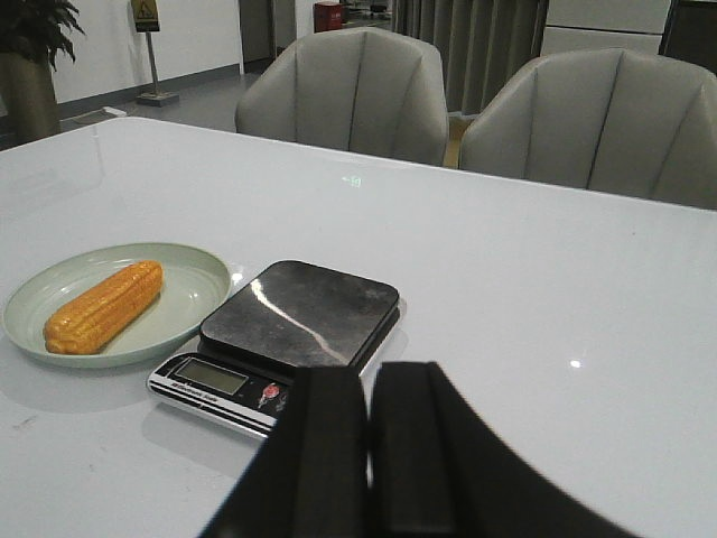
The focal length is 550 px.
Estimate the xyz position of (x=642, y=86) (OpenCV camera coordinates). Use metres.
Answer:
(0.536, -0.315, 1.039)

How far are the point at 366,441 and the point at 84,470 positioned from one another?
35.6cm

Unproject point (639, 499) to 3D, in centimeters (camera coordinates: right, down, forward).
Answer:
(18.4, 15.8, 36.1)

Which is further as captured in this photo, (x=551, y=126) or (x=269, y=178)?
(x=551, y=126)

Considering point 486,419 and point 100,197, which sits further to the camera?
point 100,197

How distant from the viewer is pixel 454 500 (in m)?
0.07

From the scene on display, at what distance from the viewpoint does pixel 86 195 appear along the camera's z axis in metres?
0.79

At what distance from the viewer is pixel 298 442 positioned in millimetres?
86

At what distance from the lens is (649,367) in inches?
18.84

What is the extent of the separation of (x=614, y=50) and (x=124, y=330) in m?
1.04

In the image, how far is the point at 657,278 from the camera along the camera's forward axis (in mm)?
613

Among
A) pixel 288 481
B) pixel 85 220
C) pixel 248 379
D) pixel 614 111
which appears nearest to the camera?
pixel 288 481

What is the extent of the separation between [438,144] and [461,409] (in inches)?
41.33

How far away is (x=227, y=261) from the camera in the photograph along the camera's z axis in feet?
2.05

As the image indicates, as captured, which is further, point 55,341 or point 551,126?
point 551,126

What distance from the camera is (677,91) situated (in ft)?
3.29

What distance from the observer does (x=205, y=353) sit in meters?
0.44

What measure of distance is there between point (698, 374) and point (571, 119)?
741 mm

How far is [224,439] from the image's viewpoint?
397 mm

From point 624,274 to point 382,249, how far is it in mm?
272

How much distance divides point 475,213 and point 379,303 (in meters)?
0.33

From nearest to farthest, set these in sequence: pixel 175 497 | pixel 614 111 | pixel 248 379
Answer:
1. pixel 175 497
2. pixel 248 379
3. pixel 614 111

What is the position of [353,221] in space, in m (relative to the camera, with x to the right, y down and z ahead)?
(-0.002, -0.046, 0.727)
